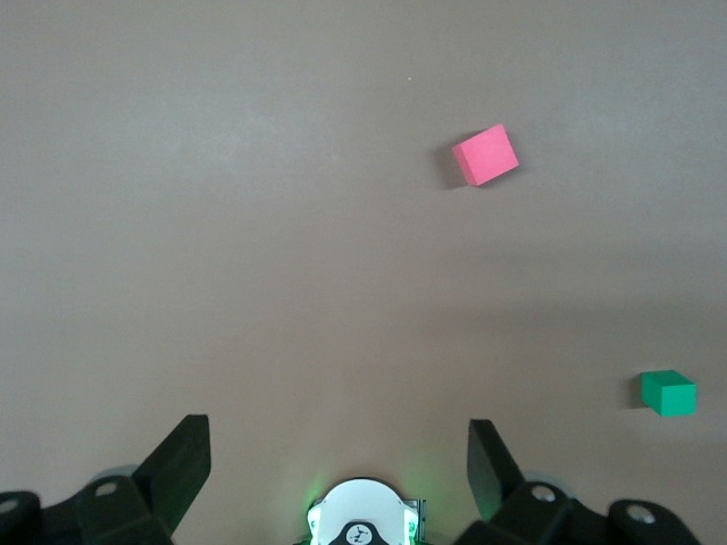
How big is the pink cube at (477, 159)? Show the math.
Actual span ≈ 6.9 cm
Endpoints: (460, 167), (510, 145)
Apparent span = √((510 − 460)² + (167 − 145)²) = 55 px
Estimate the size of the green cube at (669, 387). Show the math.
Actual span ≈ 7.0 cm
Endpoints: (669, 370), (669, 416)
Apparent span = 416 − 370 = 46 px
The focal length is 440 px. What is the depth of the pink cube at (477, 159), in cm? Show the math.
Distance = focal length × actual span / apparent span = 440 × 6.9 / 55 = 55.2 cm
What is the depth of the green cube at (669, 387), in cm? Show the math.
Distance = focal length × actual span / apparent span = 440 × 7.0 / 46 = 67.0 cm
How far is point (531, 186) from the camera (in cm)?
63.5
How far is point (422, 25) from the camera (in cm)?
59.3
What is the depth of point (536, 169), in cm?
63.0
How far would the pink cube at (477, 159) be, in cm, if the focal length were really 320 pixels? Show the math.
Distance = focal length × actual span / apparent span = 320 × 6.9 / 55 = 40.1 cm
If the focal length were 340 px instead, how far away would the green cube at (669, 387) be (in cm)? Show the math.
Distance = focal length × actual span / apparent span = 340 × 7.0 / 46 = 51.7 cm
